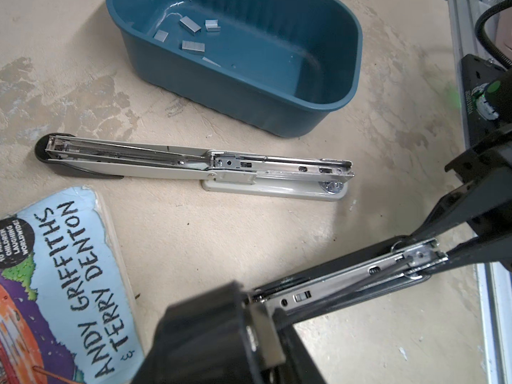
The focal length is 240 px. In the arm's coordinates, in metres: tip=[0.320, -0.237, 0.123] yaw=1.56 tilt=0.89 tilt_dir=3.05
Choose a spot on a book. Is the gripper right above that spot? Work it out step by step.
Book: pixel (16, 330)
Going straight down, the gripper lands at: (210, 311)
Gap right in the image ≈ -0.123 m
Gap up in the image ≈ -0.007 m
Image right, in the arm's axes = (cos(yaw), sin(yaw)) = (cos(1.56), sin(1.56)) = (0.011, 1.000)
Image up, in the arm's axes = (-sin(yaw), cos(yaw)) = (-1.000, 0.011)
Move = gap right × image right + gap up × image up = -0.123 × (0.011, 1.000) + (-0.007) × (-1.000, 0.011) = (0.006, -0.123) m
Target = tip + move = (0.320, -0.237) + (0.006, -0.123) = (0.326, -0.360) m
Distance to move = √(0.006² + (-0.123)²) = 0.123 m
Lined up (within 0.02 m)? 0.123 ≥ 0.02, so no
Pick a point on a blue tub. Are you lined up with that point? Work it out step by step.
Blue tub: pixel (286, 46)
Going straight down, the gripper lands at: (210, 311)
Gap right in the image ≈ 0.095 m
Gap up in the image ≈ 0.298 m
Image right, in the arm's axes = (cos(yaw), sin(yaw)) = (cos(1.56), sin(1.56)) = (0.011, 1.000)
Image up, in the arm's axes = (-sin(yaw), cos(yaw)) = (-1.000, 0.011)
Move = gap right × image right + gap up × image up = 0.095 × (0.011, 1.000) + 0.298 × (-1.000, 0.011) = (-0.297, 0.098) m
Target = tip + move = (0.320, -0.237) + (-0.297, 0.098) = (0.023, -0.139) m
Distance to move = √((-0.297)² + 0.098²) = 0.313 m
Lined up (within 0.02 m)? 0.313 ≥ 0.02, so no
